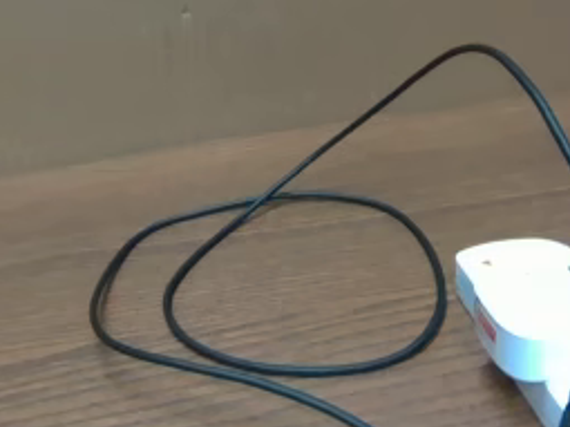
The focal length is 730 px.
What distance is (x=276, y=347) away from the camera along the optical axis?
391mm

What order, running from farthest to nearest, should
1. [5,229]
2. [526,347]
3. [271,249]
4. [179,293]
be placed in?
[5,229] → [271,249] → [179,293] → [526,347]

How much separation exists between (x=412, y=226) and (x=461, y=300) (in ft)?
0.270

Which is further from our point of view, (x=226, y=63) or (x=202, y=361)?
(x=226, y=63)

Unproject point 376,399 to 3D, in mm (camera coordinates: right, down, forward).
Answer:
(42, 87, 354)

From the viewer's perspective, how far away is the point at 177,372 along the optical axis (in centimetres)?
37.9

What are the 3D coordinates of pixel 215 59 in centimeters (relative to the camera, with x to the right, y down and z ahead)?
(-5.9, -13.0, 60.2)

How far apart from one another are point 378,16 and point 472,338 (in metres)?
0.317

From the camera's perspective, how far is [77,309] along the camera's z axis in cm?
43.6

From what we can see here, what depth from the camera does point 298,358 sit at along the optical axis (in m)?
0.383

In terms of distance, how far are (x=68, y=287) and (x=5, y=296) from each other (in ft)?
0.136

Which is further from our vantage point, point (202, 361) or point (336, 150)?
point (336, 150)

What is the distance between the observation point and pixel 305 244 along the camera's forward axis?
18.77 inches

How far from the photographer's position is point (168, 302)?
42.8 centimetres

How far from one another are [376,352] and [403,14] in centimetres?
33.2

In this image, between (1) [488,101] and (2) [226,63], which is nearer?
(2) [226,63]

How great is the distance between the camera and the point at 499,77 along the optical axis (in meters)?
0.642

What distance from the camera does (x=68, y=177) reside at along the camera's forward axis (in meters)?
0.599

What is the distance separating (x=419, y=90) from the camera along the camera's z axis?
25.10 inches

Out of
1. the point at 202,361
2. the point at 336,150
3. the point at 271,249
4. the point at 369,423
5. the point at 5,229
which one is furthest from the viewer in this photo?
the point at 336,150

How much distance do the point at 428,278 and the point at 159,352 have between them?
0.158m

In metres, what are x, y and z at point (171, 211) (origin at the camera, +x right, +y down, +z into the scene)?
(-0.085, -0.002, 0.529)

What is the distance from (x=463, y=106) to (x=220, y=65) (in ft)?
0.700
